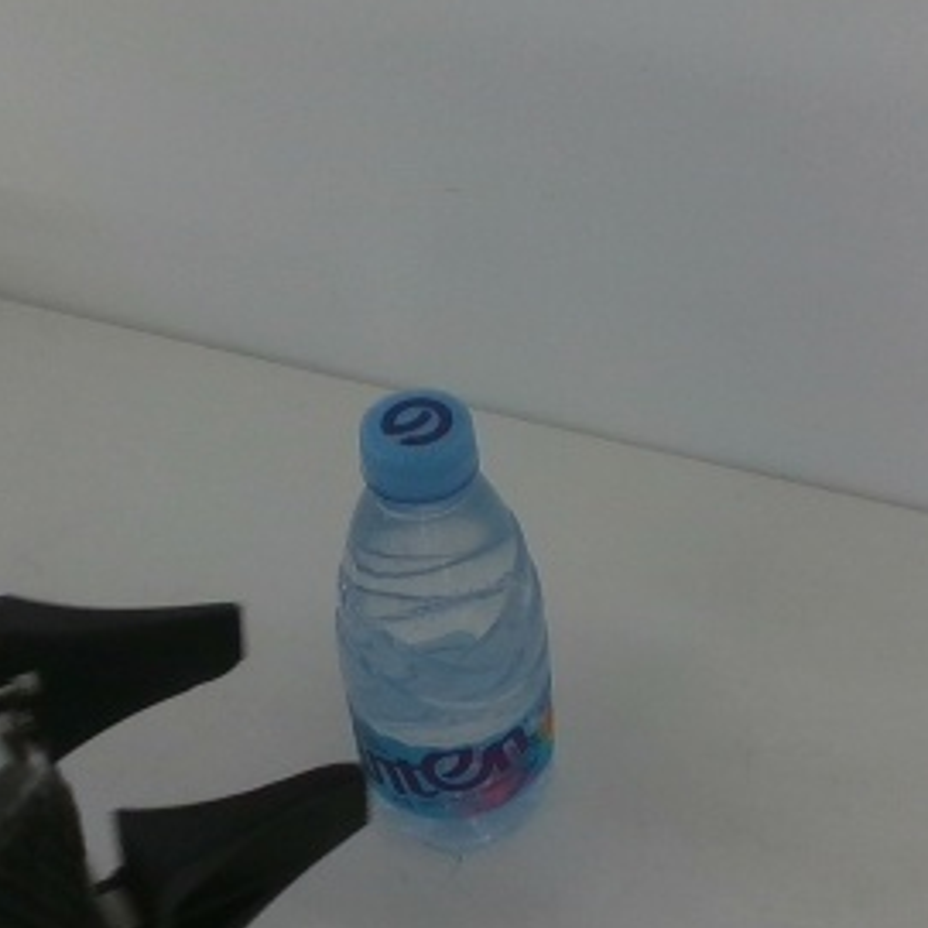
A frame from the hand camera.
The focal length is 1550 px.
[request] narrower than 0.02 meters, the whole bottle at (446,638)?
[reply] nope
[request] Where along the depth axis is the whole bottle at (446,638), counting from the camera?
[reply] 44.2 centimeters
